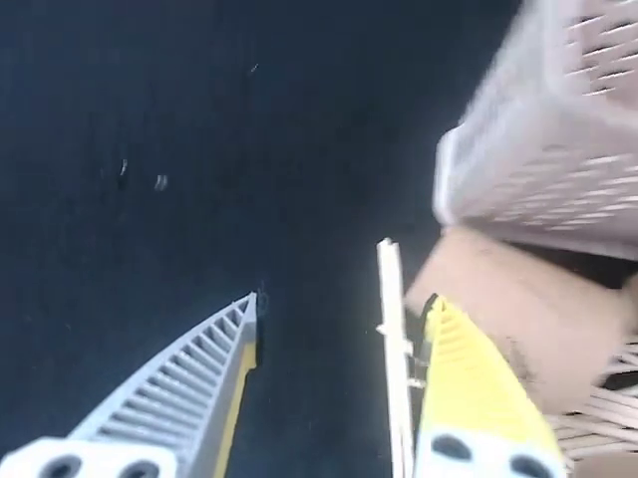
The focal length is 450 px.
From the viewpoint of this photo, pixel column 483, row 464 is 7.2 cm away.
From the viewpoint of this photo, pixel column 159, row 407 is 8.4 cm away.
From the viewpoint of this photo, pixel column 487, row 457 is 7.2 cm away.
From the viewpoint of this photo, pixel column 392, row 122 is 29.8 cm away.
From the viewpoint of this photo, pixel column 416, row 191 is 28.9 cm away.
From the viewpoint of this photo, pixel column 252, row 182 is 29.8 cm away.
